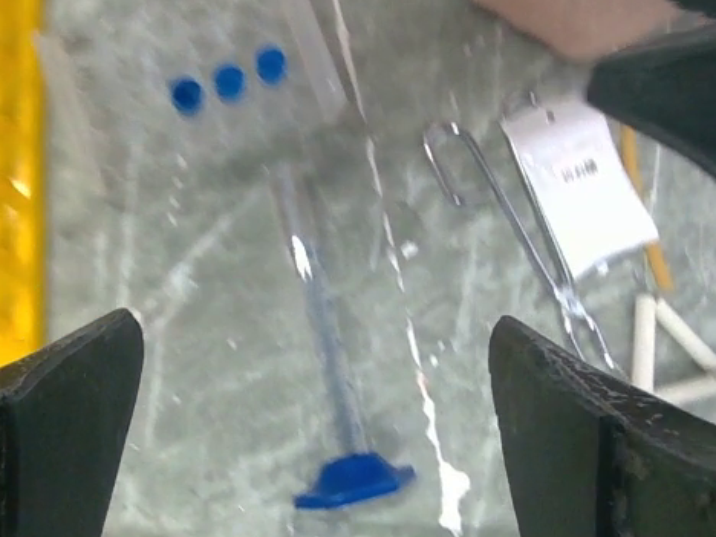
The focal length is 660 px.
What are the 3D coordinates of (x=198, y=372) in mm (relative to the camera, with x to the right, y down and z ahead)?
(-80, 52, 331)

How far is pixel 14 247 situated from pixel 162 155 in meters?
0.084

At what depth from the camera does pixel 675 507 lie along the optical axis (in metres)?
0.068

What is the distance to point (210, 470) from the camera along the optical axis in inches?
12.86

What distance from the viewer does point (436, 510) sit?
34.5 cm

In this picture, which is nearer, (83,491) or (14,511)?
(14,511)

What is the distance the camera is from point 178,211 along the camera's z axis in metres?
0.337

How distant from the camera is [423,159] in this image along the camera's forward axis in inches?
14.34

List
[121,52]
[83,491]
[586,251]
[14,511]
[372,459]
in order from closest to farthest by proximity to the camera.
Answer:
[14,511] < [83,491] < [372,459] < [121,52] < [586,251]

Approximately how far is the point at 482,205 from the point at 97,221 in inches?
8.06

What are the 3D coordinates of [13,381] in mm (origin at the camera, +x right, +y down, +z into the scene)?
(-52, 17, 98)

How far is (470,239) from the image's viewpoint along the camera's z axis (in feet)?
1.195

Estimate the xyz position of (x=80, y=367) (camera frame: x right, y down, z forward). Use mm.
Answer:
(-48, 17, 113)

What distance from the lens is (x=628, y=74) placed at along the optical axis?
5.92 inches

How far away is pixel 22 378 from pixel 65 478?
0.019m

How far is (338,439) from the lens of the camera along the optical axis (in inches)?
13.37

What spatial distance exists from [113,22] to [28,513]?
1.009 ft

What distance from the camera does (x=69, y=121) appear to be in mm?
304

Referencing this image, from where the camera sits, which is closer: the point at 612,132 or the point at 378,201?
the point at 378,201

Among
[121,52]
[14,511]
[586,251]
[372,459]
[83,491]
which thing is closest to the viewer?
[14,511]

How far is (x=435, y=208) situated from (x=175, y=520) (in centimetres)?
20.7

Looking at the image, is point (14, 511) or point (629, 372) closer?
point (14, 511)

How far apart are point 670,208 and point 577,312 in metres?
0.087
